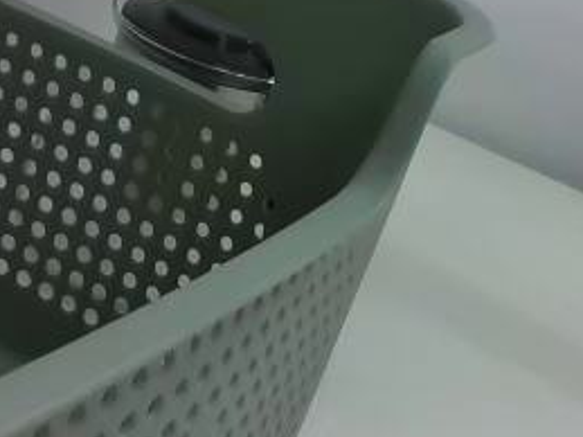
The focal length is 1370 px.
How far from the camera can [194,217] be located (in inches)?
17.95

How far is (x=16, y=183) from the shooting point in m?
0.479

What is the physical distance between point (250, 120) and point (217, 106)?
0.044 ft

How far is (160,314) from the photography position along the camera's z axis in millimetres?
249

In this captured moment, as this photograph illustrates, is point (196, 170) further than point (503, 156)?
No

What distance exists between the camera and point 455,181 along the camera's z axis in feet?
2.755

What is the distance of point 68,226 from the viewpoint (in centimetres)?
47.6

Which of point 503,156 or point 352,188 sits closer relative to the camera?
point 352,188

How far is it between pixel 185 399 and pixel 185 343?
22 mm

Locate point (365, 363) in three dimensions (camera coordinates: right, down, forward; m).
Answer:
(0.032, 0.062, 0.590)

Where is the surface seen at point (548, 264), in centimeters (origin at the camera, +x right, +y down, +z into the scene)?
(14.1, 2.5, 76.3)

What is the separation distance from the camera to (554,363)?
651mm

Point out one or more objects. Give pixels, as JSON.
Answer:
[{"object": "storage bin", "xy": [223, 323]}]

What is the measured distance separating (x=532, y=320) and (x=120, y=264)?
0.282 metres

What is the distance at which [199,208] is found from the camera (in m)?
0.454

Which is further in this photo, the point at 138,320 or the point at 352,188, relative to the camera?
the point at 352,188

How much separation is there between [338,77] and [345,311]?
0.248 feet

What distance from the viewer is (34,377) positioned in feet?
0.710
